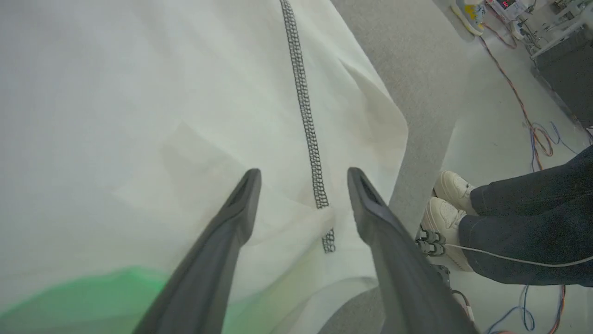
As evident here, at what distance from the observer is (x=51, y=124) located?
0.334 feet

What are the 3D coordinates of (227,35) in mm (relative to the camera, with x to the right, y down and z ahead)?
(-48, -89, 162)

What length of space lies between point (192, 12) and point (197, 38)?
19 mm

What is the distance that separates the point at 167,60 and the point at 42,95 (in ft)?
0.21

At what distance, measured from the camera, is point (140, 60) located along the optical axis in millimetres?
132

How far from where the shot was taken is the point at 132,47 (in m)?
0.13

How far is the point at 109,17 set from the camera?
0.13 m

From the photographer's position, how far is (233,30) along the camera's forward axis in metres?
0.17

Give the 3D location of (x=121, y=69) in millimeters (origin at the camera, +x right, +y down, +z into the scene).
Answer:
(-98, -51, 125)

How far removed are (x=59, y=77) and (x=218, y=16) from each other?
4.07 inches

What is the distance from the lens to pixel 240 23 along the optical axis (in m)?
0.17

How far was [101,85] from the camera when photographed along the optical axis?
0.12 m

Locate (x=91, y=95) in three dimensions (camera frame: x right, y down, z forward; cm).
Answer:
(-10.6, -3.3, 11.4)

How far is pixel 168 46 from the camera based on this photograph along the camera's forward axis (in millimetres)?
142

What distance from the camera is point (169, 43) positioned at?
0.14 metres

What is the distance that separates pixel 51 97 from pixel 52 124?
1.4 cm

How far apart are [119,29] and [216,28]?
0.192 ft
